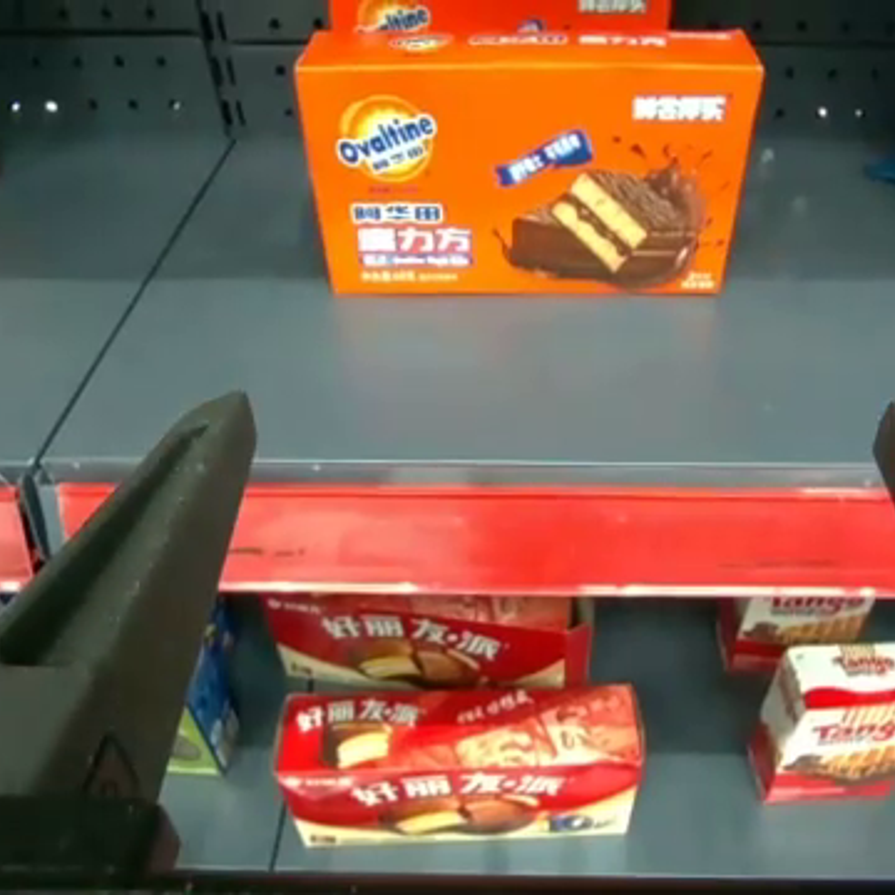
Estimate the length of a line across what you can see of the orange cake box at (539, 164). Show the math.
Real span ≈ 18.0 cm
Edge pixels: (309, 164), (744, 164)
Span in pixels = 744 - 309 = 435 px
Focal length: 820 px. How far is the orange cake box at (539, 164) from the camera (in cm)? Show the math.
Depth = focal length · real span / span in pixels = 820 · 18.0 / 435 = 33.9 cm
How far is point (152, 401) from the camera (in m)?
0.316
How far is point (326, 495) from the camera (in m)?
0.281
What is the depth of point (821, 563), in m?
0.284
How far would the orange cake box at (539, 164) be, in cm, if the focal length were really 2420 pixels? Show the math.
Depth = focal length · real span / span in pixels = 2420 · 18.0 / 435 = 100.1 cm
